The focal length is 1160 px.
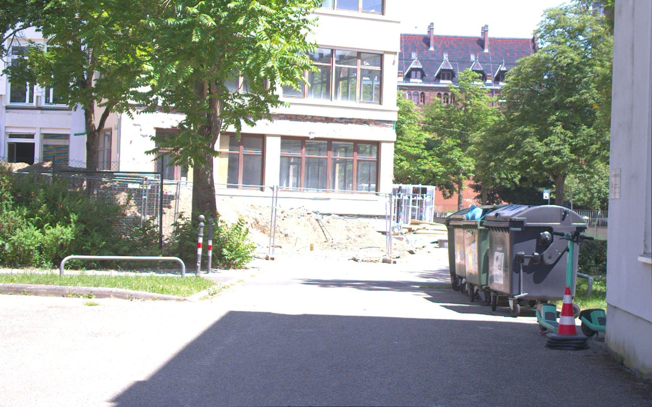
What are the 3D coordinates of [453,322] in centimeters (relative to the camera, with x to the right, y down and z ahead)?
(155, 147, 1393)

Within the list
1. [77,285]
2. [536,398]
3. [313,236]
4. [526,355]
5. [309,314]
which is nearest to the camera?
[536,398]

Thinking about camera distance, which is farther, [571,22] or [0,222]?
[571,22]

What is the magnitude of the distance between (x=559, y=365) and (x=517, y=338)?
1.94 meters

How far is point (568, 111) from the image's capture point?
62.5m

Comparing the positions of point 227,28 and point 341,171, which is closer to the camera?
point 227,28

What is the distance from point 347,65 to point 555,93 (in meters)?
15.7

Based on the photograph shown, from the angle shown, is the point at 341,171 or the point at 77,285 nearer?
the point at 77,285

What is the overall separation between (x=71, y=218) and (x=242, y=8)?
17.3 ft

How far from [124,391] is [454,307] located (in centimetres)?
809

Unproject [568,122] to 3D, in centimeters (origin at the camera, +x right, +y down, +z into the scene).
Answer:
(1313, -407, 6238)

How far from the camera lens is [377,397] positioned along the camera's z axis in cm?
872

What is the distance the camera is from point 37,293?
50.8 feet

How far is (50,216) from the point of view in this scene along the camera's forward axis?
72.2 ft

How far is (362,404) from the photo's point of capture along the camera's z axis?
833 centimetres

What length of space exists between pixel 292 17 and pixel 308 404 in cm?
1497

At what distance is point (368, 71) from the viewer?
54340 millimetres

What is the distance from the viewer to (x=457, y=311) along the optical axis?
50.5 feet

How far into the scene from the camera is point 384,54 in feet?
179

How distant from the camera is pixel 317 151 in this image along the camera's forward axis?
175 feet

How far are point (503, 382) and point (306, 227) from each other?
32.0 m

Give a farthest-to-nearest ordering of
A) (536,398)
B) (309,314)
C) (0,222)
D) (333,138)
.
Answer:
(333,138)
(0,222)
(309,314)
(536,398)

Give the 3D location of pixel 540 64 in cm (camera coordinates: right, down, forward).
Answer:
(1153, -716, 6192)
